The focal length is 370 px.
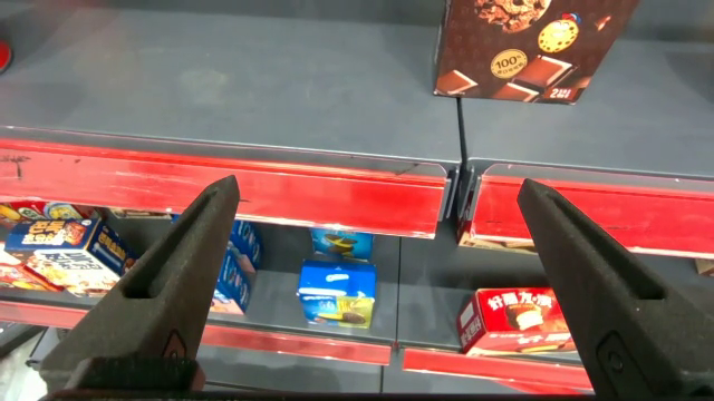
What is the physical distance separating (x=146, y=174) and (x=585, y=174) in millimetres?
245

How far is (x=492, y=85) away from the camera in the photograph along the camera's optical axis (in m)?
0.219

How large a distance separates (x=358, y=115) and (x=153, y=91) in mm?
136

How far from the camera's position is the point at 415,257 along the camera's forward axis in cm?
60.2

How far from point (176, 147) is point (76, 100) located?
8.8 centimetres

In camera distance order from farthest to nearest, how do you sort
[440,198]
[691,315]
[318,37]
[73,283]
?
[73,283] > [318,37] > [440,198] > [691,315]

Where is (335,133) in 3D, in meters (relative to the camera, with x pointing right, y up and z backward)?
(-0.011, 0.041, -0.214)

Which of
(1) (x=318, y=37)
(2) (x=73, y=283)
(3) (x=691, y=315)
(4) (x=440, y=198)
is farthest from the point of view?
(2) (x=73, y=283)

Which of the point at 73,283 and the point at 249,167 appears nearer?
the point at 249,167

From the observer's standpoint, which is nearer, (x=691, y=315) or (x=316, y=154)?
(x=691, y=315)

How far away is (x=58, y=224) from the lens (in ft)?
1.539

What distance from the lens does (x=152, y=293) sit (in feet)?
0.257

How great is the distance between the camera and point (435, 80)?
0.744 ft

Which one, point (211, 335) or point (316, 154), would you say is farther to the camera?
point (211, 335)

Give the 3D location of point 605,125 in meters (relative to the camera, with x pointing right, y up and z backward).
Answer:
(0.148, 0.046, -0.214)

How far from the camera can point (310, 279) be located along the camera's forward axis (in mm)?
447

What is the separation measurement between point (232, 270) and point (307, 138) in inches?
13.19

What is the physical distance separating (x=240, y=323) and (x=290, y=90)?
41.2 cm

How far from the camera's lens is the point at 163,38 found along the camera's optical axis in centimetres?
27.2

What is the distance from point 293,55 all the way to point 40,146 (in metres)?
0.163

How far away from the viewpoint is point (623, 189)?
19.1 centimetres

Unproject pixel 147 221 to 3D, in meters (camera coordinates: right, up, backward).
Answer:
(-0.355, -0.031, -0.628)

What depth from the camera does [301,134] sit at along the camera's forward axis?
0.215 m
